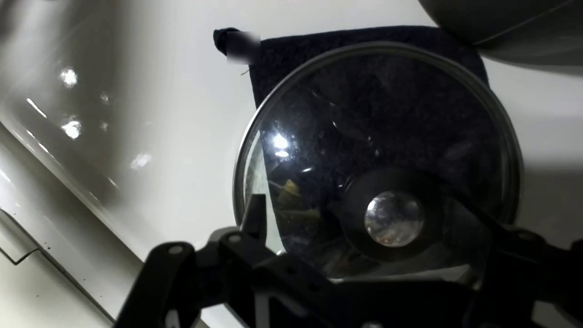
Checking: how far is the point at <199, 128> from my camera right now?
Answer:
8.7 inches
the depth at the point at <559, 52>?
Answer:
7.8 inches
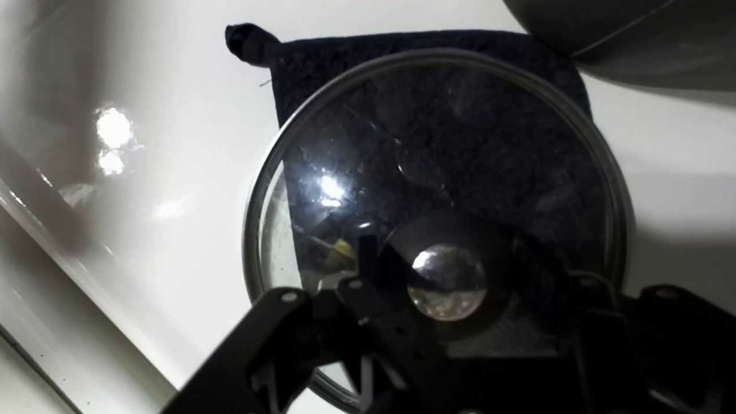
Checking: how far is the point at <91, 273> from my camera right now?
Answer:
8.5 inches
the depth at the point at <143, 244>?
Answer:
8.5 inches
